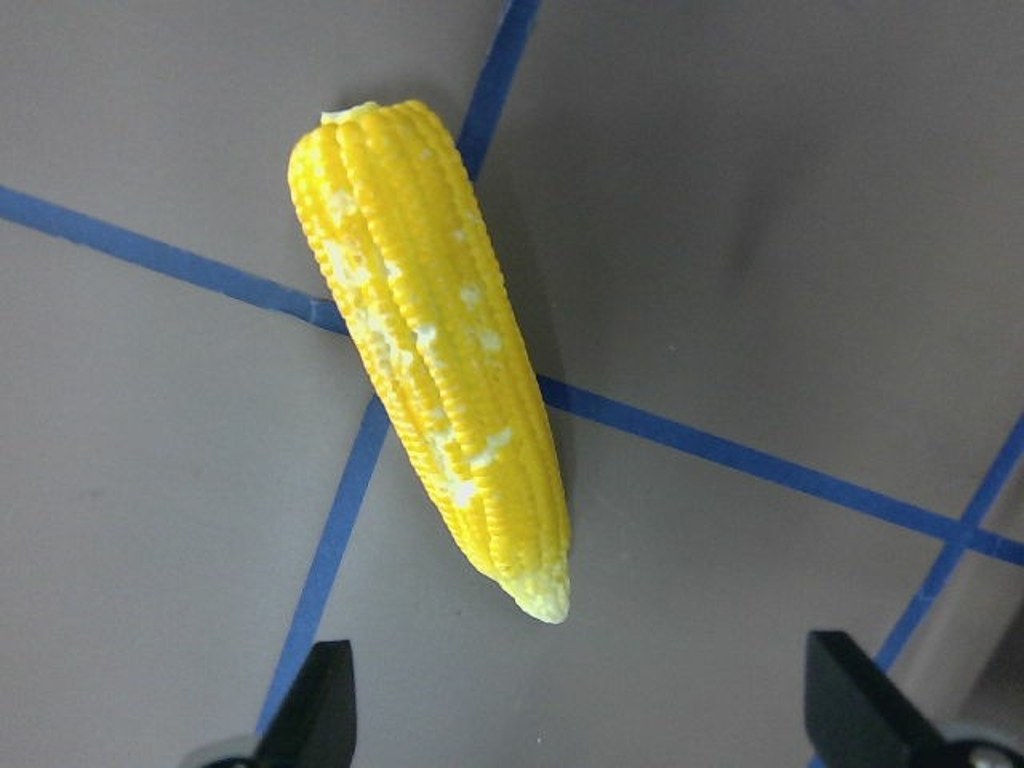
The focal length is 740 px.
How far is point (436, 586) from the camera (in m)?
0.29
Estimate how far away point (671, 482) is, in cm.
28.6
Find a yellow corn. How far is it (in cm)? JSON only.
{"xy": [381, 192], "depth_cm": 19.8}
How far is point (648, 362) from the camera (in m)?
0.27
